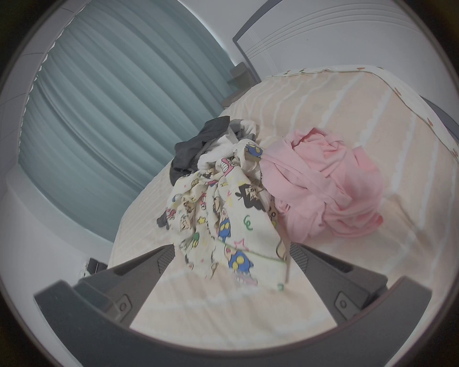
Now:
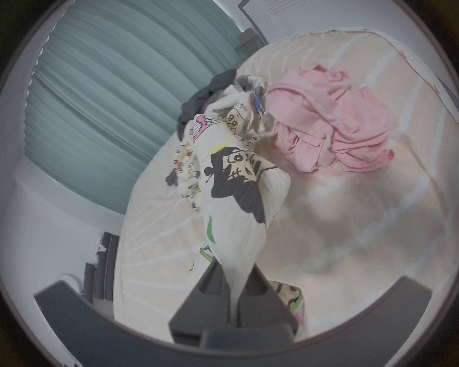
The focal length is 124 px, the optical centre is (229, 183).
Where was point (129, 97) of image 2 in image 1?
[124, 125]
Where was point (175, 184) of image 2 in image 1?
[166, 227]
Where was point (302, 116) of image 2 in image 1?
[295, 194]
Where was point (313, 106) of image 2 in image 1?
[307, 187]
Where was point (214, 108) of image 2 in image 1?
[208, 161]
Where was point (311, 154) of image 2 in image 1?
[302, 225]
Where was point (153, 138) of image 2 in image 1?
[146, 167]
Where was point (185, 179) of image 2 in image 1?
[178, 230]
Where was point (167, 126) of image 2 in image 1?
[160, 156]
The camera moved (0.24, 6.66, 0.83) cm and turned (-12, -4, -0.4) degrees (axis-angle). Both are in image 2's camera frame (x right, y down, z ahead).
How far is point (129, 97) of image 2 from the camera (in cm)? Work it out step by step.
Match in image 1: (124, 125)
Lens distortion: too large to triangulate
Depth ~ 85.2 cm
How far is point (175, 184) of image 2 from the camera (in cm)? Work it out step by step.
Match in image 1: (166, 227)
Lens distortion: too large to triangulate
Depth ~ 44.2 cm
